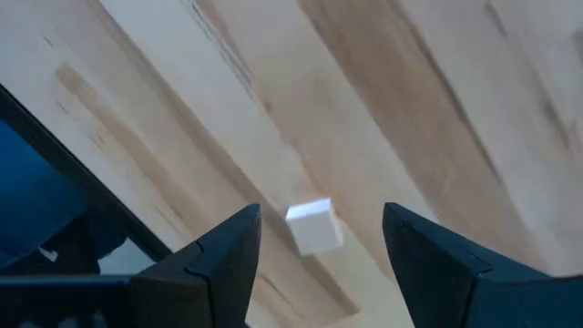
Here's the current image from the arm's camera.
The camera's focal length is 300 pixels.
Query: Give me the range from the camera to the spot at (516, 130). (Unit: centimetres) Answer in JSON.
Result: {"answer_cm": 16.6}
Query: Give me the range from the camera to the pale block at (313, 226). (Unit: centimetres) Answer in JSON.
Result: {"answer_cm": 20.9}
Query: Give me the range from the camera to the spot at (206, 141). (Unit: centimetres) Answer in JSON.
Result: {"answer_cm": 19.1}
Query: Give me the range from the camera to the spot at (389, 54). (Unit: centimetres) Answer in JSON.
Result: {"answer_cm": 15.8}
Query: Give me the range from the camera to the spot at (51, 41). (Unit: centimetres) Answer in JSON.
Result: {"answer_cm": 17.6}
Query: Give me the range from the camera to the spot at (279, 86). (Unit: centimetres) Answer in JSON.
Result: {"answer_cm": 17.1}
